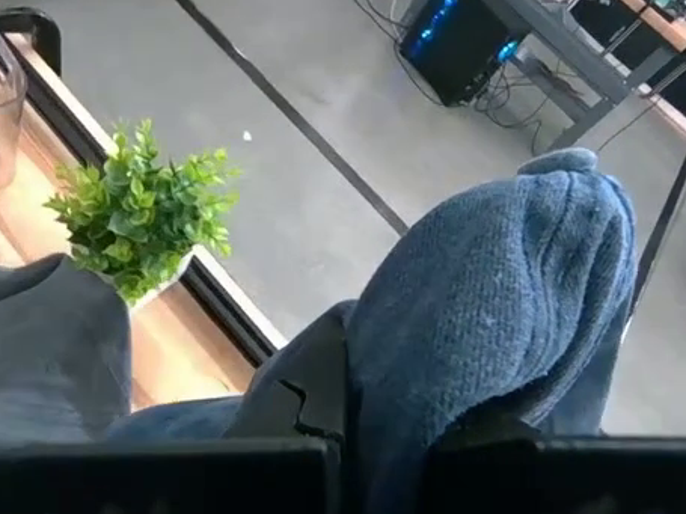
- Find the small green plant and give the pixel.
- <143, 208>
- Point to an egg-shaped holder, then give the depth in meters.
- I can't tell, because I don't see any egg-shaped holder.
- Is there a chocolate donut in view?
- no
